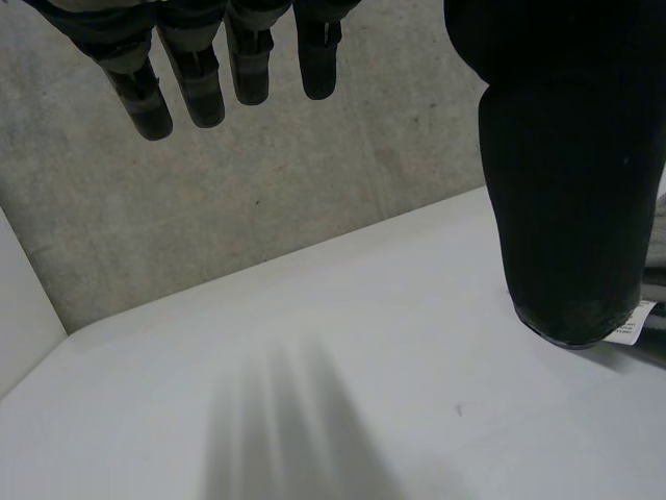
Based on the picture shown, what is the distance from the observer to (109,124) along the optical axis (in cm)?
61.6

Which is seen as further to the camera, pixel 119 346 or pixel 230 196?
pixel 230 196

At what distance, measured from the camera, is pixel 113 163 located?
0.628 metres

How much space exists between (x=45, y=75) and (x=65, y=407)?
48.0 cm

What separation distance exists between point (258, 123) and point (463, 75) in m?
0.372

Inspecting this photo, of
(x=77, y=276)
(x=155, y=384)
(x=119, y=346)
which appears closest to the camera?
(x=155, y=384)

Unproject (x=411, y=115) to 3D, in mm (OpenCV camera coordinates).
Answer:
(136, -242, 714)

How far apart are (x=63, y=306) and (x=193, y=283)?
20.2 centimetres

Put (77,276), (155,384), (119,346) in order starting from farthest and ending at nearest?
(77,276), (119,346), (155,384)

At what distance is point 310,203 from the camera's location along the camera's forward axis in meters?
0.707

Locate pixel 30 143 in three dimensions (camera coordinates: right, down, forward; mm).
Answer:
(-448, -163, 598)

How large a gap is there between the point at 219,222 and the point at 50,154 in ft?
0.863

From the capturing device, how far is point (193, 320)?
1.704ft

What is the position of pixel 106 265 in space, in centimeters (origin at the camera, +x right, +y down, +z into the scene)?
(-36.6, 1.9, 65.4)

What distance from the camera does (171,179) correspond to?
2.135 feet

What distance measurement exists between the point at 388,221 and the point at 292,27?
35.1 centimetres

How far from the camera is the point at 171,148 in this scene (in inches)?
25.27

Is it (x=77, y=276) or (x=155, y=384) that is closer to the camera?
(x=155, y=384)

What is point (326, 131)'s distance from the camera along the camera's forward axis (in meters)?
0.688

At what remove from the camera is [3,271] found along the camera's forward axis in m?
0.550

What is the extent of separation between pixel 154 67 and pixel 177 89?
0.143 ft

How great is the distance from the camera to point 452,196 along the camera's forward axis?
29.96 inches
